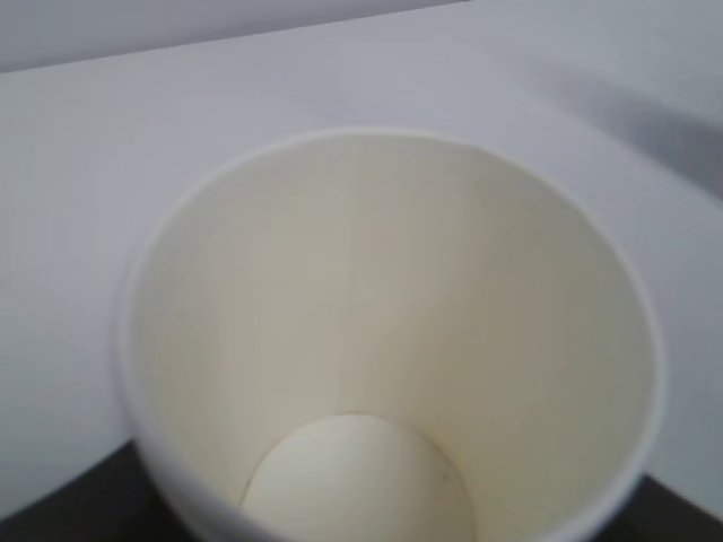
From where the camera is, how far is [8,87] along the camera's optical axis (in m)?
0.290

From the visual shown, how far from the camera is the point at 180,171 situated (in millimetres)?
238

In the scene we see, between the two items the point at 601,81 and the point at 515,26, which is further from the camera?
the point at 515,26

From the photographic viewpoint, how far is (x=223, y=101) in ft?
0.961

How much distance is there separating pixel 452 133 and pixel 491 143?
20 mm

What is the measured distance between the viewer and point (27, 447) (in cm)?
13.8

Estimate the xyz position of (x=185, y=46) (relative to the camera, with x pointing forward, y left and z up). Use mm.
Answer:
(348, 109, 128)

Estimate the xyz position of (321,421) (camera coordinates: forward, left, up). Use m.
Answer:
(0.151, 0.011, -0.046)

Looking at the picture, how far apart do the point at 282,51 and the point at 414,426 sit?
27.2 cm

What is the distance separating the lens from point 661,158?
0.887 ft

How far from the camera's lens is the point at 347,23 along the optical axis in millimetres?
398

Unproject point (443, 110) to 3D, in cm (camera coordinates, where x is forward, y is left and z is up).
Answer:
(30.0, -4.4, 7.7)

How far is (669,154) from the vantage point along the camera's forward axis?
275mm

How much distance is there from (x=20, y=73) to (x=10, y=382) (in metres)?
0.220

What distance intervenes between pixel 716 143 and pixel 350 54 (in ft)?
0.694

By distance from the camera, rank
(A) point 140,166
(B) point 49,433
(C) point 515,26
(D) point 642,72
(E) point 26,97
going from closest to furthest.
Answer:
(B) point 49,433 < (A) point 140,166 < (E) point 26,97 < (D) point 642,72 < (C) point 515,26

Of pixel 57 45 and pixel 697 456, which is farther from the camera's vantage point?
pixel 57 45

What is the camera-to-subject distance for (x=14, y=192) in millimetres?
220

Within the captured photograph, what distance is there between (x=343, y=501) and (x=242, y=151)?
16.5 cm

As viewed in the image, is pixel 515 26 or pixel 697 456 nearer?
pixel 697 456

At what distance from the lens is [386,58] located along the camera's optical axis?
1.154ft

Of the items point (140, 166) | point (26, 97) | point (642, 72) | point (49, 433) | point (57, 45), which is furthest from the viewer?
point (642, 72)

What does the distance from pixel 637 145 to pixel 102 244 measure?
0.819ft
